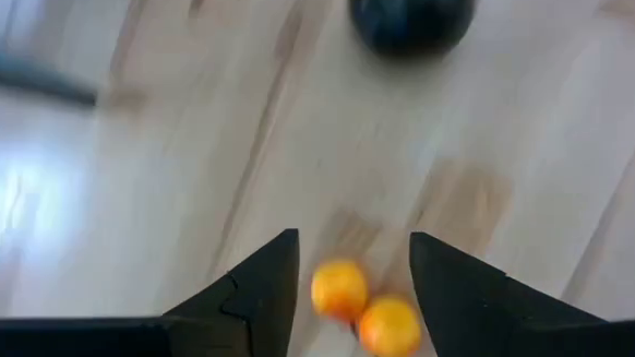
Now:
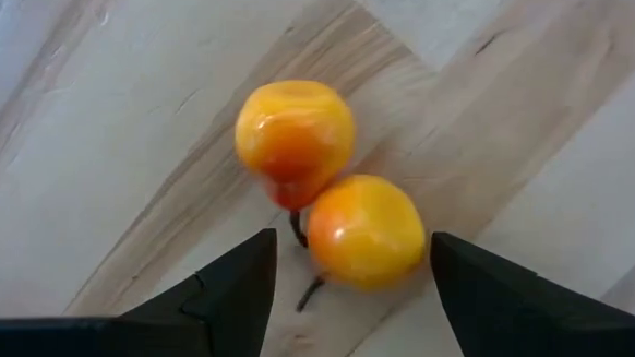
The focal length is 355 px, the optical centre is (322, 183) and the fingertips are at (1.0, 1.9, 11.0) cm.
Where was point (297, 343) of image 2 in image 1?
out of view
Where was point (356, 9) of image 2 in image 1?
[350, 216]
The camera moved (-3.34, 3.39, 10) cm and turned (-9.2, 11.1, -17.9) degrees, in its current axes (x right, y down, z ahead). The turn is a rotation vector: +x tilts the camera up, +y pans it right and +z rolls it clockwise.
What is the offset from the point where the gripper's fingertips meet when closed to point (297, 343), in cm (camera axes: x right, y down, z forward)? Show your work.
Match in image 1: out of view, so can't triangulate
Estimated depth ≈ 11.7 cm
Right of the camera = (x − centre x) × depth ÷ focal length = (297 − 322) × 11.7 ÷ 355 = -0.8 cm
Down from the camera = (y − centre y) × depth ÷ focal length = (343 − 183) × 11.7 ÷ 355 = 5.3 cm
From the fingertips = (right, down, depth) − fingertips = (-0.8, 5.3, 11.7) − (1.0, 1.9, 11.0) = (-1.8, 3.4, 0.7) cm
Between the fingers? no
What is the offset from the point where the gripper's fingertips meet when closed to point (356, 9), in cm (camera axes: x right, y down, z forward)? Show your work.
Match in image 1: (350, 216)
Lens distortion: small
With the camera's turn undone = (350, 216) rotated by (9.2, -11.1, 17.9) degrees = (279, 156)
Shift in y = 156 − 9 = 147 px
Pixels from centre = 156 − 183 = -27 px
Depth = (focal length × move down − pixels from centre × move ahead) ÷ shift = (355 × 3.39 − (-27) × 10) ÷ 147 = (1203.45 − (-270)) ÷ 147 = 1473.45 ÷ 147 = 10.0 cm
Right of the camera = (x − centre x) × depth ÷ focal length = (356 − 322) × 10.0 ÷ 355 = 1.0 cm
Down from the camera = (y − centre y) × depth ÷ focal length = (9 − 183) × 10.0 ÷ 355 = -4.9 cm
From the fingertips = (right, down, depth) − fingertips = (1.0, -4.9, 10.0) − (1.0, 1.9, 11.0) = (0.0, -6.8, -1.0) cm
Between the fingers? no
